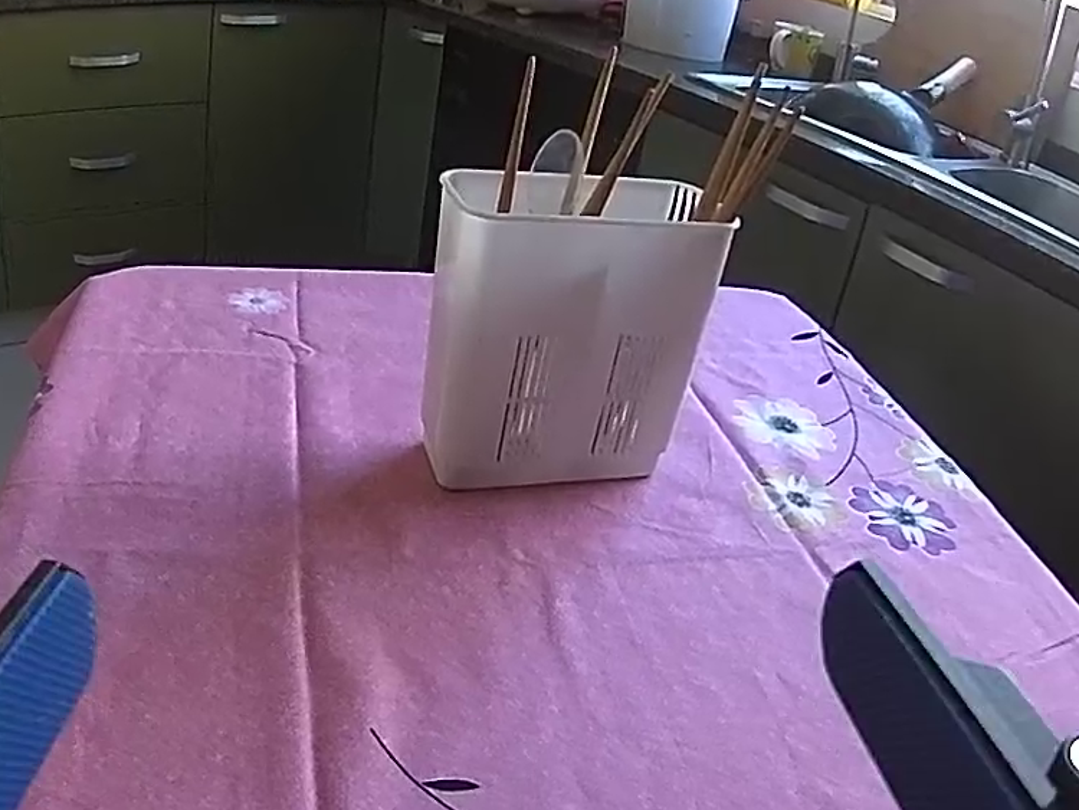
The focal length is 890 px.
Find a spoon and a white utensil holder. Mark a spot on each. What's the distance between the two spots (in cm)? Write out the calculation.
Spoon: pixel (561, 160), depth ≈ 43.9 cm
White utensil holder: pixel (576, 334), depth ≈ 42.5 cm
Offset across the image ≈ 8.8 cm
Depth offset = 43.9 - 42.5 = 1.4 cm
Distance = sqrt(offset across the image^2 + depth offset^2) = sqrt(8.8^2 + 1.4^2) = 8.9 cm
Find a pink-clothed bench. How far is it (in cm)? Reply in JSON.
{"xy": [324, 679], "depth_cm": 33.6}
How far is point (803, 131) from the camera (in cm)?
104.3
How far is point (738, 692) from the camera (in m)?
0.351
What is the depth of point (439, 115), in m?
1.759
